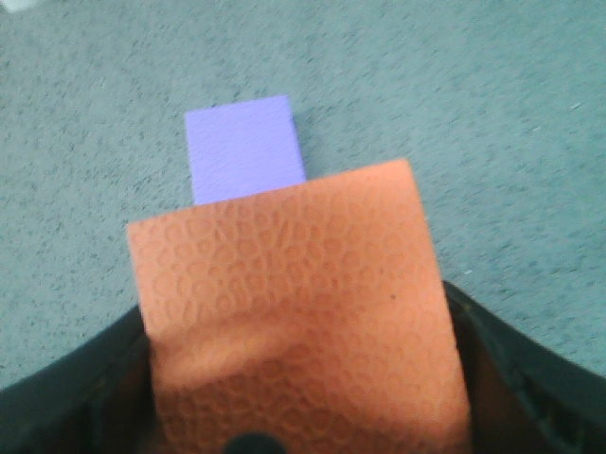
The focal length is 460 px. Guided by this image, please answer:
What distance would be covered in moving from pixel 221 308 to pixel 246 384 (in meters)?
0.015

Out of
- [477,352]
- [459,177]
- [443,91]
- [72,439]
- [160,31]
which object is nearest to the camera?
[72,439]

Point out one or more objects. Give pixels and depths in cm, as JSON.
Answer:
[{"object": "orange cube", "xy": [294, 313], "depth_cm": 8.9}, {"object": "purple cube", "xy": [244, 146], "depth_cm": 25.4}]

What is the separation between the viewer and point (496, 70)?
33.4 cm

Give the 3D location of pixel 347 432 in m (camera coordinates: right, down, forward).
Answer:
(0.008, 0.042, 0.086)

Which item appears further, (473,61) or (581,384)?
(473,61)

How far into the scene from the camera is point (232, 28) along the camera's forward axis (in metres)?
0.361

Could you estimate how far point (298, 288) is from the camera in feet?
0.297

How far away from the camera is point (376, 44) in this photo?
34.8cm

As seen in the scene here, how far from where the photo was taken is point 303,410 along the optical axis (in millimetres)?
86

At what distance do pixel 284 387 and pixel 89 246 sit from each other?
253 mm

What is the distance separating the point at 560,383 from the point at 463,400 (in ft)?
0.072

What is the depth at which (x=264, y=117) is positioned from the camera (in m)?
0.260

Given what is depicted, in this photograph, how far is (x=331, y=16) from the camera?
36.0 cm

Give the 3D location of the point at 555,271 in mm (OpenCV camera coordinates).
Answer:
(150, 39, 278)

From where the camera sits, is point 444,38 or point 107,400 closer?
point 107,400

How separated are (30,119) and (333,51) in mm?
226

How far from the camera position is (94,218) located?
0.308 meters
